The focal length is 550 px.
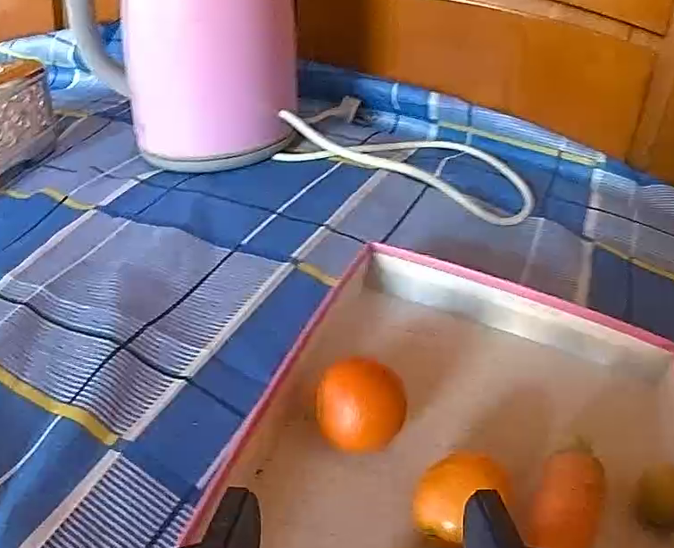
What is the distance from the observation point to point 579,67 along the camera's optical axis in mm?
469

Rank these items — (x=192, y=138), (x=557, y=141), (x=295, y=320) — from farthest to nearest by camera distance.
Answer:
1. (x=557, y=141)
2. (x=192, y=138)
3. (x=295, y=320)

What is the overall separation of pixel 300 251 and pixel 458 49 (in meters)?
0.302

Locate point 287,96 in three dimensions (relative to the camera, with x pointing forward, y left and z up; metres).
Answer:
(0.453, 0.043, 0.153)

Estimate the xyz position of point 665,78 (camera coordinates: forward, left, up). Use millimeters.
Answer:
(439, -310, 201)

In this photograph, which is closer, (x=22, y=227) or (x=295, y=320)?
(x=295, y=320)

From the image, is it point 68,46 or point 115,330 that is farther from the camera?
point 68,46

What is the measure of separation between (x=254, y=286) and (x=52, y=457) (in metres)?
0.150

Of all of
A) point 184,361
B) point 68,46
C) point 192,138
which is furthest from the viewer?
point 68,46

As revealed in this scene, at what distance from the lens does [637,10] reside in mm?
416

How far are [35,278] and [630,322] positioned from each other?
0.389m

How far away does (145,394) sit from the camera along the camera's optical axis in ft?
0.796

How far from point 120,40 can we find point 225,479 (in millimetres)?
599

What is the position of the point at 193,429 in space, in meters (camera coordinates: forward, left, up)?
(0.229, 0.064, -0.067)

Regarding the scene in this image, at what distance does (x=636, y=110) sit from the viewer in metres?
0.467

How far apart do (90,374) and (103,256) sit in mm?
112

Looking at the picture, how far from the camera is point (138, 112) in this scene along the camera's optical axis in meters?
0.432

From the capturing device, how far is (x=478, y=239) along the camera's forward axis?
37.8 centimetres

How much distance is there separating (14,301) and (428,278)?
250 millimetres

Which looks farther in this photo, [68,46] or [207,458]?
[68,46]

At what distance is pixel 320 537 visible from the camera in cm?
18.9

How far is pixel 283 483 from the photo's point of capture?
0.679 ft

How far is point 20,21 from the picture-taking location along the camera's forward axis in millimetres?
692
